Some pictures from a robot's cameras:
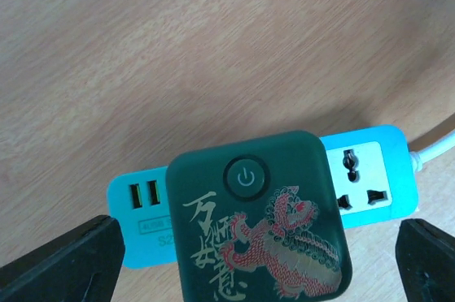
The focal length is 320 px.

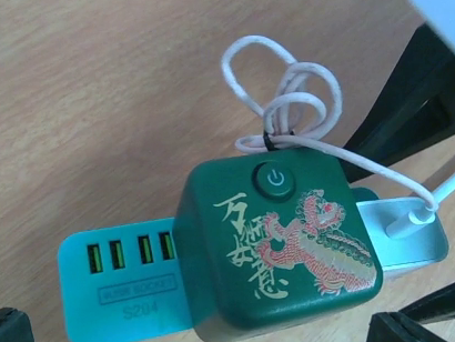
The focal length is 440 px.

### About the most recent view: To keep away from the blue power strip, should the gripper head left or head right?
right

